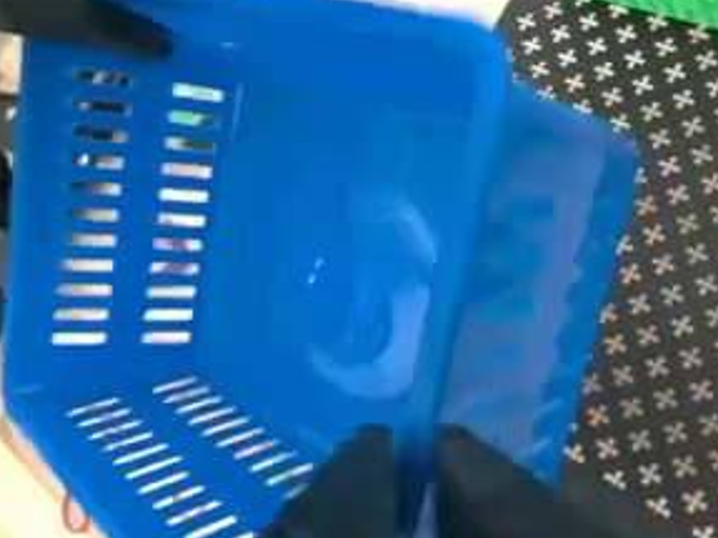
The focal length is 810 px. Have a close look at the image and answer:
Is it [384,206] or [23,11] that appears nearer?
[23,11]

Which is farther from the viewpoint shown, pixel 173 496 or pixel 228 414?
pixel 228 414

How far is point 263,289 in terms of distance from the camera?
0.221m

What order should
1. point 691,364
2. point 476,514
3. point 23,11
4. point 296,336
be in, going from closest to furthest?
point 476,514 < point 23,11 < point 296,336 < point 691,364

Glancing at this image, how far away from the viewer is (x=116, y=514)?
0.178m

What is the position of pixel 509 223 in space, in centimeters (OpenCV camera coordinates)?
(1.9, -0.6, 10.5)

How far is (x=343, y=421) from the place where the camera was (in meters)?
0.205

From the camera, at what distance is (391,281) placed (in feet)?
0.625

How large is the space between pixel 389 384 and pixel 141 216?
0.274 ft

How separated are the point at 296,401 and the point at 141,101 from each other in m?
0.089

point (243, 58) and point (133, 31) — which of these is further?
point (243, 58)

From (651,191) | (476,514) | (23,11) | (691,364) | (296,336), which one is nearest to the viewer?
(476,514)

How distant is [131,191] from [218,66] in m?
0.040

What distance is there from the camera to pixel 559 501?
0.079m

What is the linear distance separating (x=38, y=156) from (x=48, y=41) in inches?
1.10

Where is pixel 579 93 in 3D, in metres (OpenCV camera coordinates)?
(0.083, -0.066, 0.311)

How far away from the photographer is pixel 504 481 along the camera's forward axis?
84 millimetres

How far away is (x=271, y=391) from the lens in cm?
22.1

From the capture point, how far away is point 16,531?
0.569 m

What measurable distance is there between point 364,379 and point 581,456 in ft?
0.370

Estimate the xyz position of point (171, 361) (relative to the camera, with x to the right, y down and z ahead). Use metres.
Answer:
(-0.055, 0.027, 0.237)

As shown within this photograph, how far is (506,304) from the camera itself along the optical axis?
11.2 cm

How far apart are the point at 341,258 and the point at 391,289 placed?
0.017 m
